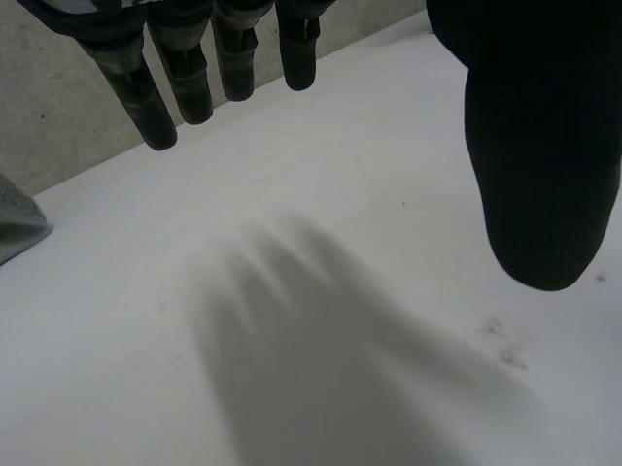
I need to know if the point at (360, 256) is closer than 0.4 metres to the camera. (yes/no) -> yes
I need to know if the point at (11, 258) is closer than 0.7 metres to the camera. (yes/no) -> yes
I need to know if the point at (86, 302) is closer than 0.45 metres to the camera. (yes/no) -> yes
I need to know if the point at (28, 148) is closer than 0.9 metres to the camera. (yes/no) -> yes
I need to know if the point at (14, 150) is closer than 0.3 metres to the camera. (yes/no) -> no
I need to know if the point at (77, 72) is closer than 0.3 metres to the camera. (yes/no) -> no
